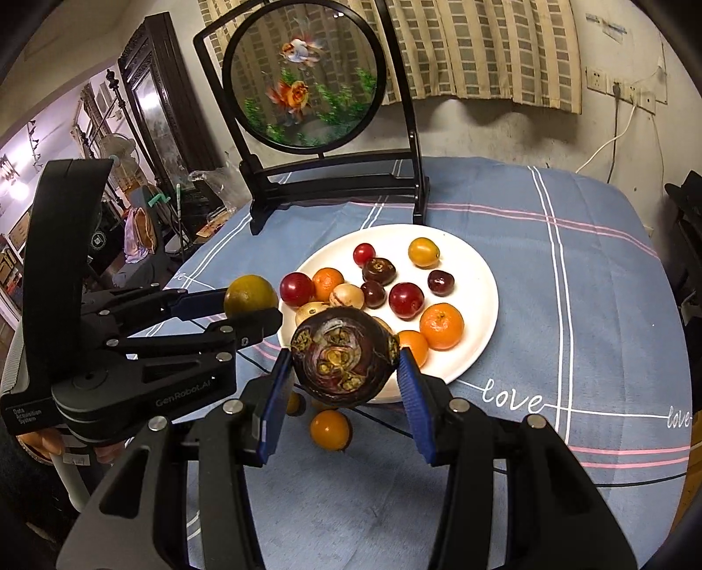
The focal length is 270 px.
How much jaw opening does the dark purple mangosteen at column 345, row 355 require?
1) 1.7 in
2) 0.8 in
1
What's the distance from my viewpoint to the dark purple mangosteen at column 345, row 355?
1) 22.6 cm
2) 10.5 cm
2
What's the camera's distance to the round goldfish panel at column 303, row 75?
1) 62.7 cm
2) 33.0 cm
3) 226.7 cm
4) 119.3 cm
2
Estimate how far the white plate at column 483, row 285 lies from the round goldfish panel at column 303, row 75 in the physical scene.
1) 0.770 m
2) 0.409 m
2
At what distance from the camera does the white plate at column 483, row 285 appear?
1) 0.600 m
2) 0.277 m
2
